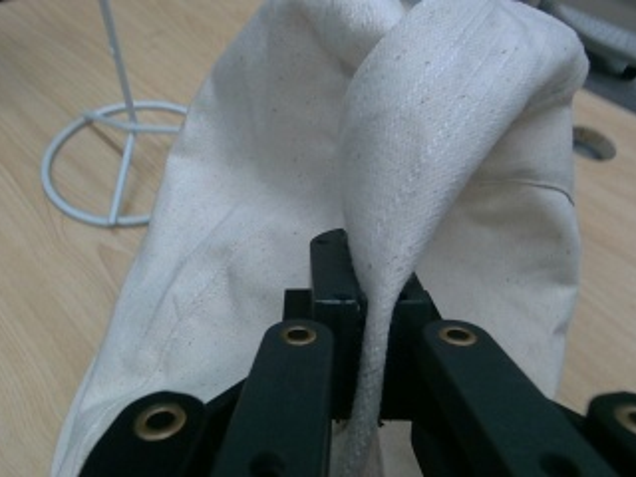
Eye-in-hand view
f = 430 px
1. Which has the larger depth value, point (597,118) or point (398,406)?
point (597,118)
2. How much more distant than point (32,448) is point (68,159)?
11.6 cm
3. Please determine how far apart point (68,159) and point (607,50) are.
193.2 cm
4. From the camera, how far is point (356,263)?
9.2 cm
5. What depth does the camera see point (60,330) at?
25.0 cm
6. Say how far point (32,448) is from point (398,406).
21.7 cm
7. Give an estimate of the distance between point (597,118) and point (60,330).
49.7 cm
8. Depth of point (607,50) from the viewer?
162.3 cm
